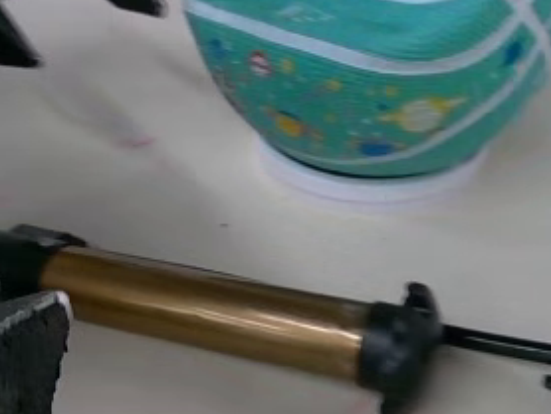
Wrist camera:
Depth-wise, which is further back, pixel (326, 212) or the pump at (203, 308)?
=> pixel (326, 212)
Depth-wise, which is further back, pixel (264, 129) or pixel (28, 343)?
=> pixel (264, 129)
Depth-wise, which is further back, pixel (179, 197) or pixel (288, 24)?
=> pixel (179, 197)
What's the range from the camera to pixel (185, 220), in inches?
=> 13.9 inches
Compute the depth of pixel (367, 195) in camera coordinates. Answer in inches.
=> 13.8 inches
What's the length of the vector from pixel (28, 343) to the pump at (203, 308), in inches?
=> 7.5 inches
